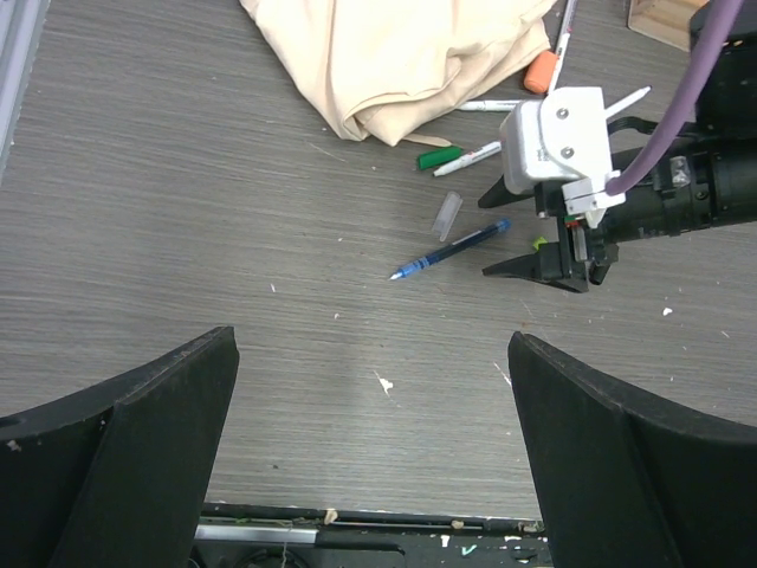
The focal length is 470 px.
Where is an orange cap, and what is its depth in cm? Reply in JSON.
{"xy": [537, 79], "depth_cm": 43.8}
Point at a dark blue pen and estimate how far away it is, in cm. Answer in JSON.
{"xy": [477, 237], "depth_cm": 40.9}
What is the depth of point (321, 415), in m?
0.369
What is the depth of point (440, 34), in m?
0.395
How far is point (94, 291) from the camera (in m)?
0.357
